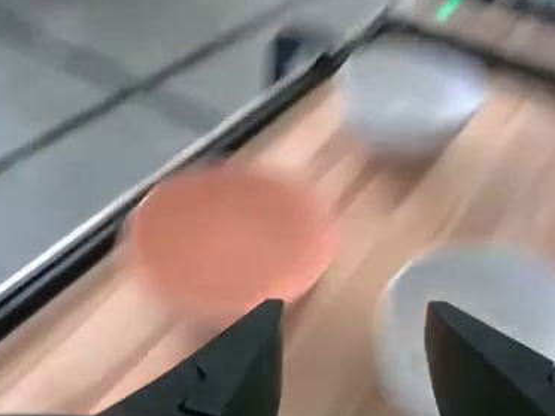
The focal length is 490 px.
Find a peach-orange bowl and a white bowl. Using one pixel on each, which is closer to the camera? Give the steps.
Peach-orange bowl: pixel (231, 236), depth: about 42.1 cm
White bowl: pixel (411, 79), depth: about 55.9 cm
Compare the depths: 42.1 < 55.9
Answer: peach-orange bowl
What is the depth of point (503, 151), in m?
0.570
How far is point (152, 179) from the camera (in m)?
0.468
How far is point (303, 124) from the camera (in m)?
0.573
